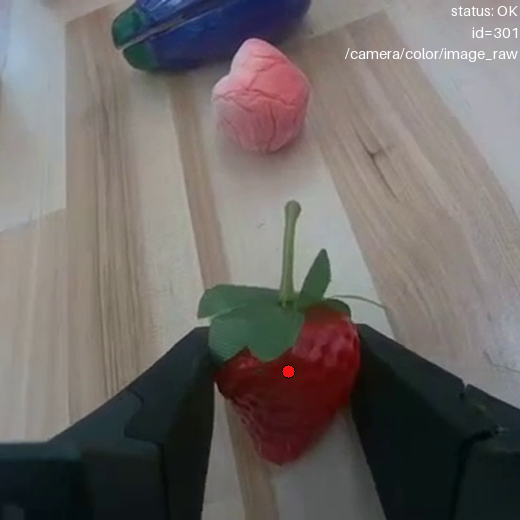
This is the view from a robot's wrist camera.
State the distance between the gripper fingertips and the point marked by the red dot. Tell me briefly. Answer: Around 1.9 centimetres, I'd say.
